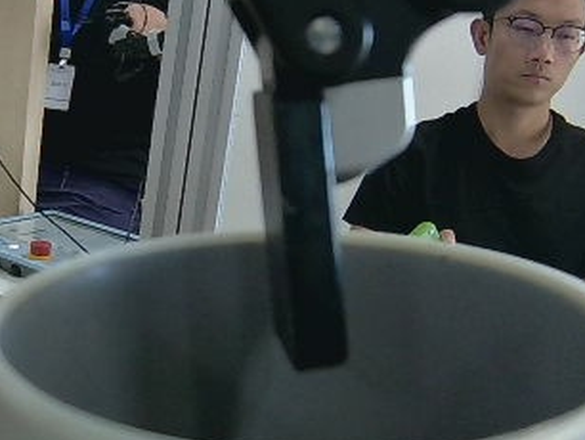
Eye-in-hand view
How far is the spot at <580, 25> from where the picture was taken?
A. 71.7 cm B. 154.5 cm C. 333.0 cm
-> B. 154.5 cm
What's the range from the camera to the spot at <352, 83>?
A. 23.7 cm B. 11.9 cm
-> B. 11.9 cm
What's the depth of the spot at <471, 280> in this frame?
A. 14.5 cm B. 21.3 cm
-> A. 14.5 cm
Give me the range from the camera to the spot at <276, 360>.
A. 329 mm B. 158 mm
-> B. 158 mm
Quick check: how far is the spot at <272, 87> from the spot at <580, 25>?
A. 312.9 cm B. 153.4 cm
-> B. 153.4 cm
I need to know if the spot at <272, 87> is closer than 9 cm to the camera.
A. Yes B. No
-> B. No
